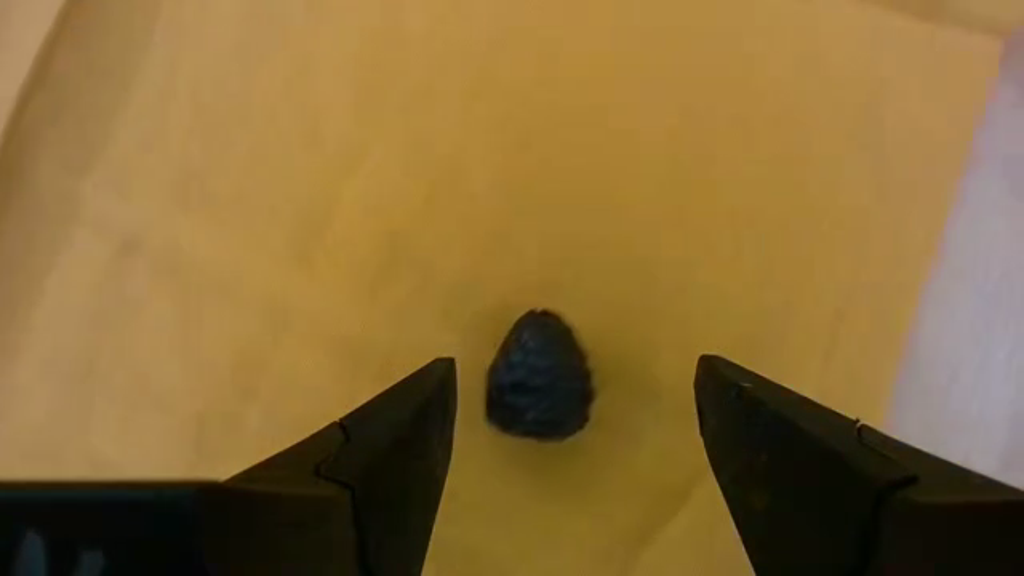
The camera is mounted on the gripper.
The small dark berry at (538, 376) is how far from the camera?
10.8 centimeters

